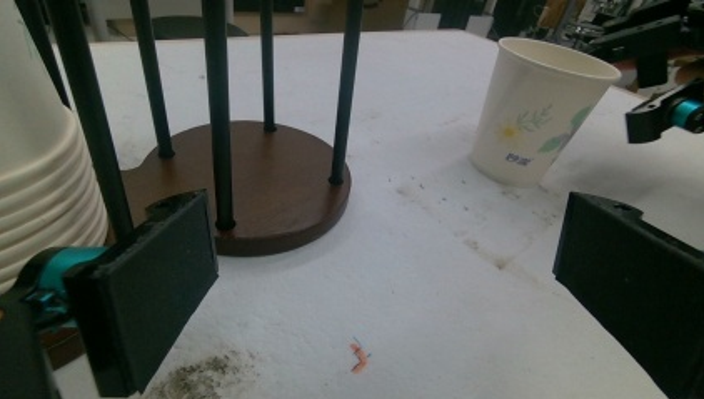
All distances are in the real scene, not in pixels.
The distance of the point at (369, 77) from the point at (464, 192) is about 19.3 cm.
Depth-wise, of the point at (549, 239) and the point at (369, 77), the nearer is the point at (549, 239).
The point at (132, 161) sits 19.9 cm from the camera.
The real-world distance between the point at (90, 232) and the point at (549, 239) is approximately 22.0 cm.
